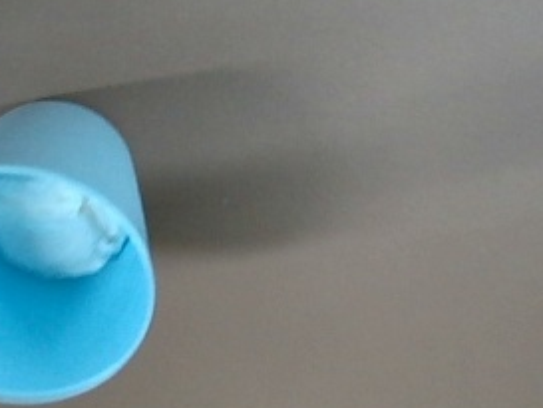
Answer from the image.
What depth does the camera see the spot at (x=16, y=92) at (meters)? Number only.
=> 0.265
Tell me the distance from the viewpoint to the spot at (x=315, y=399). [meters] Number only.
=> 0.341
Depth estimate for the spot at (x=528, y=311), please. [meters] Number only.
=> 0.332
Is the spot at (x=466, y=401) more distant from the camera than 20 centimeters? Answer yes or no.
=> yes
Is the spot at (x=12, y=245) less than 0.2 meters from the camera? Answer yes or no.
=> no
